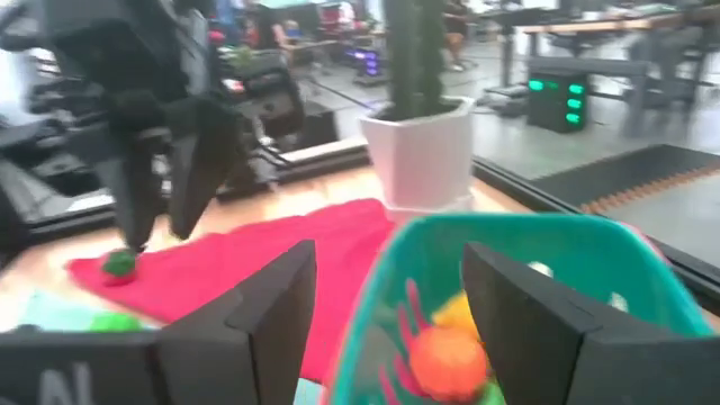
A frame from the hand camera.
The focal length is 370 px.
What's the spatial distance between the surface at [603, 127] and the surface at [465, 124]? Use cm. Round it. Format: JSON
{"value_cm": 337}
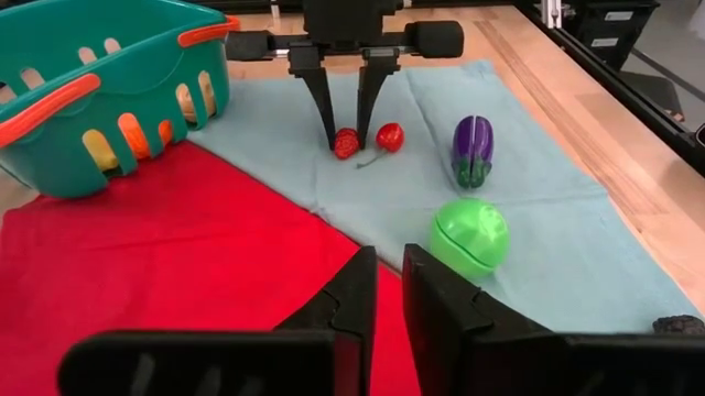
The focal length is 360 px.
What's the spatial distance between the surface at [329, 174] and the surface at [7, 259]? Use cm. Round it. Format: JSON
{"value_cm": 23}
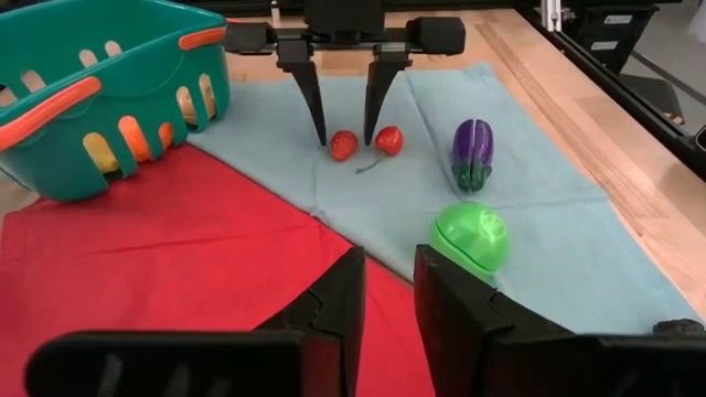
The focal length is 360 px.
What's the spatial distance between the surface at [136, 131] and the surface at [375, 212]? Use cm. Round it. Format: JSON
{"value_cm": 20}
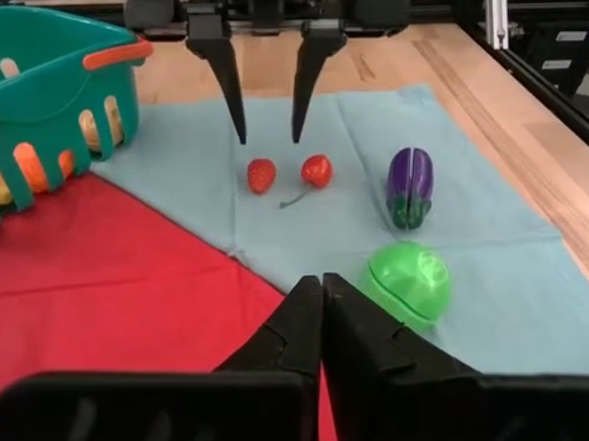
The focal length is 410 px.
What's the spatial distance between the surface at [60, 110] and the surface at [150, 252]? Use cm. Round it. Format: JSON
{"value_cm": 12}
